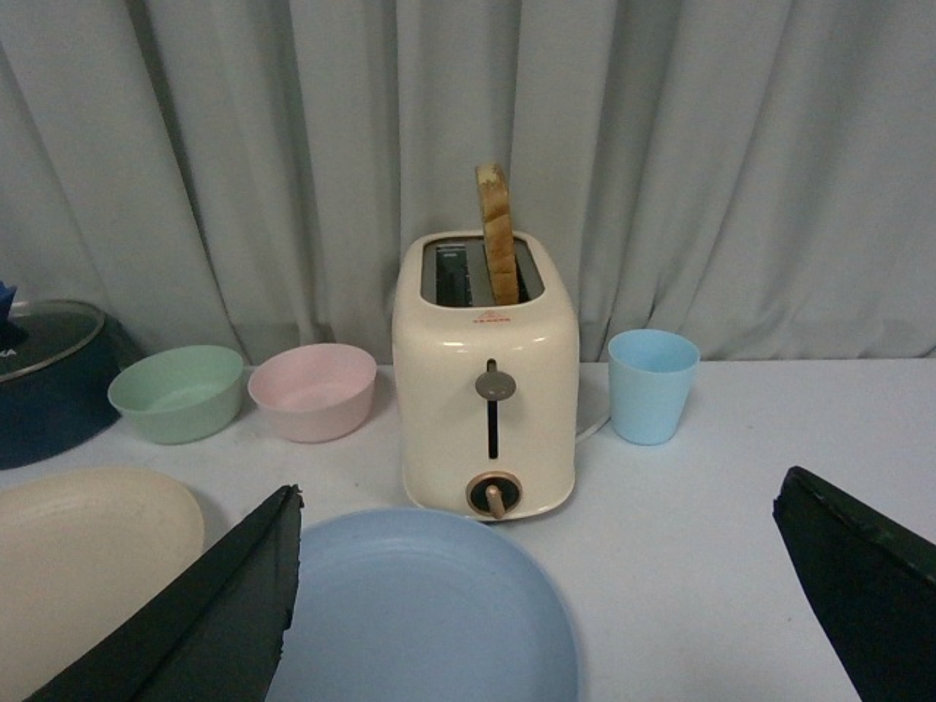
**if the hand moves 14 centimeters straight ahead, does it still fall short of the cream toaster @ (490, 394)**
yep

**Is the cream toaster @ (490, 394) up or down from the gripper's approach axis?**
down

